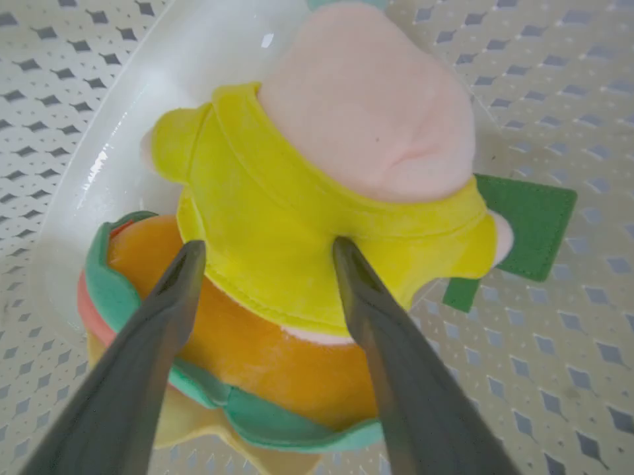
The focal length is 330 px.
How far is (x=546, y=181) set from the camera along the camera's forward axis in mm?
143

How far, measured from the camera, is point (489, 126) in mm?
155

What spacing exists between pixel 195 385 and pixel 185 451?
11.5 cm

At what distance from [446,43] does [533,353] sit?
12.7 cm

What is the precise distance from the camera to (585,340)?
0.120 m

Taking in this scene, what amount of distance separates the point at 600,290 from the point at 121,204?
217 mm

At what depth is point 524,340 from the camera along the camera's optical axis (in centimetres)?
13.8

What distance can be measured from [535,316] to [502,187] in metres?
0.055

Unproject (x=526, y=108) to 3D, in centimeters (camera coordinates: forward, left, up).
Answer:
(13.4, -8.2, 5.1)

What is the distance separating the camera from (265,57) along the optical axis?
146 mm

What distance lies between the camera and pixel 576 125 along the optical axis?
12.3cm

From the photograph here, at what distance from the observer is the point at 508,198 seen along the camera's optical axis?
0.147 metres

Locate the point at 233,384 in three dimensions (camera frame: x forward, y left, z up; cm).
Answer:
(11.9, 3.2, -5.6)

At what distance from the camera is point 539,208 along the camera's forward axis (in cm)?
13.9

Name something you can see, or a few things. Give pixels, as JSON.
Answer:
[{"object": "plush toy", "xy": [280, 198]}]
